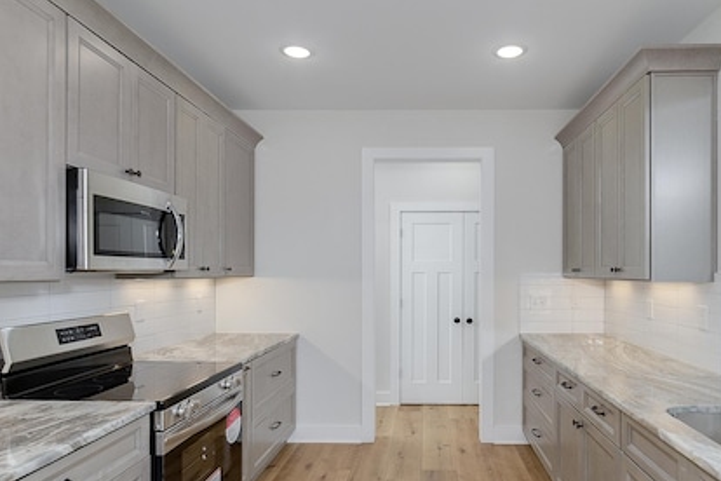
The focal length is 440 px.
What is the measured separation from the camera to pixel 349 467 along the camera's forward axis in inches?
122

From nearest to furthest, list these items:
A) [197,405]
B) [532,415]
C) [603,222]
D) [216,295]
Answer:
1. [197,405]
2. [603,222]
3. [532,415]
4. [216,295]

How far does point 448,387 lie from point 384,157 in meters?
2.55

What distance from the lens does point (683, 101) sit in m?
2.06

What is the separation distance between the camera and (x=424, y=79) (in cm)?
304

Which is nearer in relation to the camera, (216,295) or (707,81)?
(707,81)

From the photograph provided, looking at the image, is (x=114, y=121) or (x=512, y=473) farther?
(x=512, y=473)

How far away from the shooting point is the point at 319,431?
3.59 meters

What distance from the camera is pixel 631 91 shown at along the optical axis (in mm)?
2258

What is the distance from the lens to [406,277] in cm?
469

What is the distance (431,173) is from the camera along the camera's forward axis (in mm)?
4649

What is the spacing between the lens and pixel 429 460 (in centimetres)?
315

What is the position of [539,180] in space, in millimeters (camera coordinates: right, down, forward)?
(1488, -490, 3473)

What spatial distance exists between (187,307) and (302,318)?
85cm

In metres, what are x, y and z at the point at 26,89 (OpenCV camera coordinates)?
(-1.12, -0.51, 1.71)

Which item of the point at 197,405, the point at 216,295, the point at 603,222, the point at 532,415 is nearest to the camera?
the point at 197,405

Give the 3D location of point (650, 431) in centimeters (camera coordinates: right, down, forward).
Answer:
(102, 67, 137)

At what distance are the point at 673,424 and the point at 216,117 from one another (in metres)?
3.07

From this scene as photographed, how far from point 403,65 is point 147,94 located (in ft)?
4.79

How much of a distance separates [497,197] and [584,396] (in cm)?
187

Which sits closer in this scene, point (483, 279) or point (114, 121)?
point (114, 121)

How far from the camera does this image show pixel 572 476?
2.15 m

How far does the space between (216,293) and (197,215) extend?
1.08 metres
